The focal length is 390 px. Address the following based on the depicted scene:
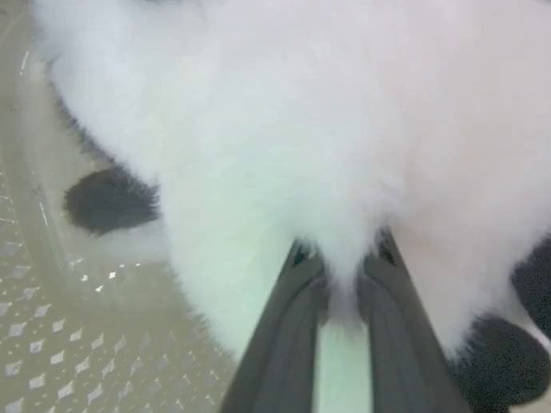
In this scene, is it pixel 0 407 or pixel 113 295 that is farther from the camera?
pixel 113 295

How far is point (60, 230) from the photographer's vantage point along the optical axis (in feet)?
0.760

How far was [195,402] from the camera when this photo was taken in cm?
17.2

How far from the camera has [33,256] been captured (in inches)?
8.62

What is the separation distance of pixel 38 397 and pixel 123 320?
55 mm

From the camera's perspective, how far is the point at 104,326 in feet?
0.723

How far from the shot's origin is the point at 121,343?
0.696 ft

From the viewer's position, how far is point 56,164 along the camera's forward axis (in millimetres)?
230

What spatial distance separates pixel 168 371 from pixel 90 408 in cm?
3.1

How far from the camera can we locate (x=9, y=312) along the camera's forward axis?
0.645ft

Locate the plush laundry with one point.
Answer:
(359, 106)

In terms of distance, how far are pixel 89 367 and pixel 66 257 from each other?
6.6cm

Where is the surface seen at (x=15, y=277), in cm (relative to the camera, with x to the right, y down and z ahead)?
(-12.1, 3.3, 20.7)

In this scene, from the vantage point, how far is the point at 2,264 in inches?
7.95

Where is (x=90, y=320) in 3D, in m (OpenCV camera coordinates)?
(-0.093, 0.058, 0.221)

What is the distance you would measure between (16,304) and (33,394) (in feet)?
0.149

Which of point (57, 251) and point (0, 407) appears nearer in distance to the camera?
point (0, 407)
